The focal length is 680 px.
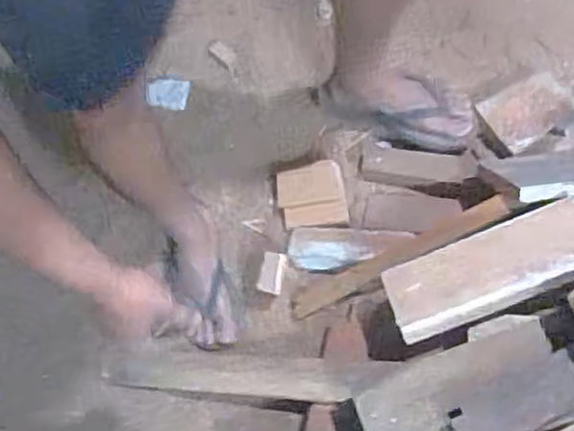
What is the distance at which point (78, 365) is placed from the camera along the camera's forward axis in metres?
1.23

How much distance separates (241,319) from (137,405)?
0.854ft

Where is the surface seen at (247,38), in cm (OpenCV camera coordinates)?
(-7.7, -33.9, 134.8)

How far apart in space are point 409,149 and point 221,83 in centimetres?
39.5

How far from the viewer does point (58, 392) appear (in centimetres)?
125.1

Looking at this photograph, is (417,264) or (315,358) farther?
(315,358)

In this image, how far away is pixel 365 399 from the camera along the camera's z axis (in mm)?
922

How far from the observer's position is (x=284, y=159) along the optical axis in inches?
49.27

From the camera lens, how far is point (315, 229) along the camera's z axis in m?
1.13

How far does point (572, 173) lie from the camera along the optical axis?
1030 millimetres

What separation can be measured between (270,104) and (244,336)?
0.45m

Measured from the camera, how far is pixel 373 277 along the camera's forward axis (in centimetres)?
109.5

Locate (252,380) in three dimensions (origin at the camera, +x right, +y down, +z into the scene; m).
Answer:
(-0.056, 0.269, 1.086)

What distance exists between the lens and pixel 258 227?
1166mm

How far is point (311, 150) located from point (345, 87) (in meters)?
0.14

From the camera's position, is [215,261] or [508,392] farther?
[215,261]

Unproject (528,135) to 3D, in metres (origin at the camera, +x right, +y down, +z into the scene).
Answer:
(0.384, -0.126, 1.104)

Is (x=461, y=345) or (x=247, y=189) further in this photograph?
(x=247, y=189)

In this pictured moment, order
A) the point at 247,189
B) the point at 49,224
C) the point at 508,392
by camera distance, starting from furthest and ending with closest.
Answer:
the point at 247,189, the point at 508,392, the point at 49,224

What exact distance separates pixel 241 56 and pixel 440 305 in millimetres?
678

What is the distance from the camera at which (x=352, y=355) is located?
1044 millimetres

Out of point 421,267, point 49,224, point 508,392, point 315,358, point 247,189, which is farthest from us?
point 247,189
